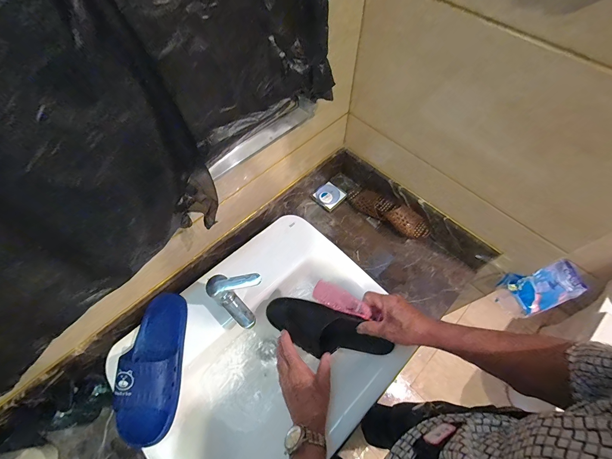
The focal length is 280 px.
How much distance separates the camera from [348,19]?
59.1 centimetres

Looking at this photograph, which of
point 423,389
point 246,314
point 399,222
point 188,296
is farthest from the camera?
point 423,389

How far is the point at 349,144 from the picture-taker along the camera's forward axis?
33.43 inches

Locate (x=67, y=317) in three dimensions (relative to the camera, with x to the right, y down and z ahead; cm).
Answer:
(-37.3, 13.9, 44.1)

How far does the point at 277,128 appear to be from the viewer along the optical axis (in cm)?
58.0

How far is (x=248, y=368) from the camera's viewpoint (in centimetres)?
65.5

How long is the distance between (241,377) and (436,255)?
61.0 cm

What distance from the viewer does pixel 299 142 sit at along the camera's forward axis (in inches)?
28.48

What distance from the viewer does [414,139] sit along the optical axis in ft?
2.26

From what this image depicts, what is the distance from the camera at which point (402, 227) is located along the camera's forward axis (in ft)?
2.54

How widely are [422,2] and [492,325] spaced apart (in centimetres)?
145.5

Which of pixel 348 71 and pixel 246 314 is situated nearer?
pixel 246 314

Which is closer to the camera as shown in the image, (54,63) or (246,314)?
(54,63)

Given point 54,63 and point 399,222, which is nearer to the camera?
point 54,63

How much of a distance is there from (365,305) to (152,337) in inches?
16.44

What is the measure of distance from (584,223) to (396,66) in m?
0.48

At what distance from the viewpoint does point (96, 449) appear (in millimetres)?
596

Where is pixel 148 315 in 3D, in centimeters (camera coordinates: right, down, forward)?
(-32.3, 17.7, 57.6)

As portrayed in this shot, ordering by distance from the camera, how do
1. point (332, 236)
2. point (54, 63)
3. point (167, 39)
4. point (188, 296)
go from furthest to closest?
point (332, 236), point (188, 296), point (167, 39), point (54, 63)

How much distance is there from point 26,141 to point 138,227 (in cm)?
16.9

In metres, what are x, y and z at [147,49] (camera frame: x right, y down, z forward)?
(-0.178, -0.202, 0.316)

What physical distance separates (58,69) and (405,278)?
779 mm

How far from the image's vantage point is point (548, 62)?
16.11 inches
